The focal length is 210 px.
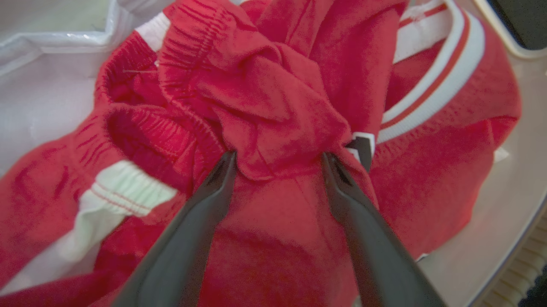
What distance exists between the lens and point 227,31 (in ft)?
0.315

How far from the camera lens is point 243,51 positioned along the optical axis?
0.094m

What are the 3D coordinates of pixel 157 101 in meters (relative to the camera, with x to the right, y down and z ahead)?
(-0.063, -0.024, 0.111)

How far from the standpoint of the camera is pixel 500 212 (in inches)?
4.41

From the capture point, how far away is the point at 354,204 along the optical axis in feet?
0.242

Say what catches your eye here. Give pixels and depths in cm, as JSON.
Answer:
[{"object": "red clothing", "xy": [274, 106], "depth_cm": 9.6}]

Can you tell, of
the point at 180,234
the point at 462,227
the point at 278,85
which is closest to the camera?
the point at 180,234

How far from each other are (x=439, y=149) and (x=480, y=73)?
37mm

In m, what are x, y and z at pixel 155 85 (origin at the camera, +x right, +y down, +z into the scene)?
(-0.063, -0.032, 0.109)

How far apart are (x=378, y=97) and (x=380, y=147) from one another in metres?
0.025

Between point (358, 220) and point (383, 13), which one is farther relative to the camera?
point (383, 13)

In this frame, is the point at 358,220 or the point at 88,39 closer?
the point at 358,220

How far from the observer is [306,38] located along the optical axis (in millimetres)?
95

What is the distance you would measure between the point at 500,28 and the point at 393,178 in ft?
0.345

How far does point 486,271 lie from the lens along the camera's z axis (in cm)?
9.9

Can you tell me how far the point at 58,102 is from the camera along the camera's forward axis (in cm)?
10.3

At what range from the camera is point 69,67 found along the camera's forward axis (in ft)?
0.331

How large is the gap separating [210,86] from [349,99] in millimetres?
69
